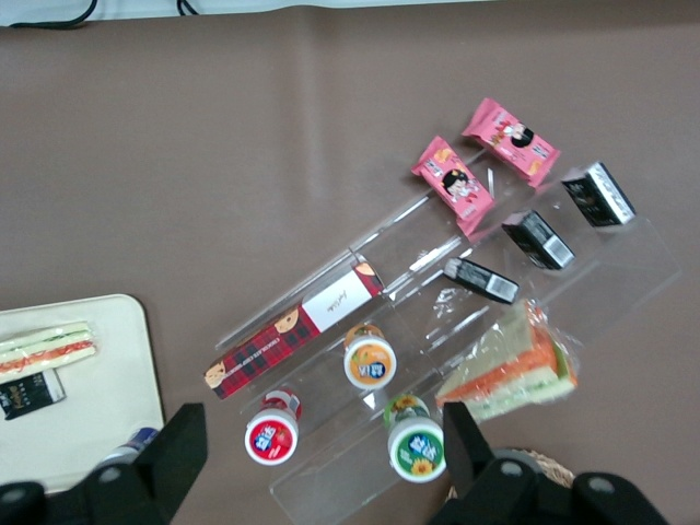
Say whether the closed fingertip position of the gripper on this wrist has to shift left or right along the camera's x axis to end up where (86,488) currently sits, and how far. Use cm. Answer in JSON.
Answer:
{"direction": "left", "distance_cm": 5.0}

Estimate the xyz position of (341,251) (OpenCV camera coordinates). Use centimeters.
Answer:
(-1.9, -1.7, 60.2)

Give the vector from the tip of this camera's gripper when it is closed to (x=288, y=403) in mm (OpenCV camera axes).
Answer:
(-68, 109, 334)

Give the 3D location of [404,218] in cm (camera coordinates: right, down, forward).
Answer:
(7.0, -6.4, 60.2)

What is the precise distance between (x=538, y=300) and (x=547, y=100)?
0.290 m

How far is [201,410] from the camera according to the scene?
5.45 inches

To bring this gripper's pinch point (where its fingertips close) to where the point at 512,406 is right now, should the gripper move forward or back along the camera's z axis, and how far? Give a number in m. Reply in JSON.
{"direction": "forward", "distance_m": 0.255}

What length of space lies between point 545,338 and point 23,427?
698 mm

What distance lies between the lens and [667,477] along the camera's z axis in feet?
2.077

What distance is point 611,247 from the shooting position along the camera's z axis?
2.012 ft

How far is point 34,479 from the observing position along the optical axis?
1.959 ft

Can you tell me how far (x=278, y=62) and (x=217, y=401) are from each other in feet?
1.607

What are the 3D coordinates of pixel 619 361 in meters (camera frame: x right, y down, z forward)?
(0.395, 0.147, 0.623)

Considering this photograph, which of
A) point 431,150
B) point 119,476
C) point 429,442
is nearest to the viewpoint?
point 119,476

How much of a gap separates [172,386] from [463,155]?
53.2 cm

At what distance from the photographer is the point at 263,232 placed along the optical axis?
0.597 m

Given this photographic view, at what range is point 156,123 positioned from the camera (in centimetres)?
58.5

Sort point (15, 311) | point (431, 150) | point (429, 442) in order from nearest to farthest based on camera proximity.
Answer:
point (429, 442) → point (431, 150) → point (15, 311)

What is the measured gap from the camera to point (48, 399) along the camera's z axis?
0.567m

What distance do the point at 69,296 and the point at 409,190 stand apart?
505 mm

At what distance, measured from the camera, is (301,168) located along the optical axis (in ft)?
1.952

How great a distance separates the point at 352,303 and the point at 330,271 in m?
0.115

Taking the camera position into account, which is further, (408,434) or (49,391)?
(49,391)

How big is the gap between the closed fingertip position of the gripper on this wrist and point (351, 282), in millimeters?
340

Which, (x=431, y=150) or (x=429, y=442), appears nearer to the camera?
(x=429, y=442)

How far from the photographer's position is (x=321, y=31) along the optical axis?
0.587m

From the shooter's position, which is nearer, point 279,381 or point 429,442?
point 429,442
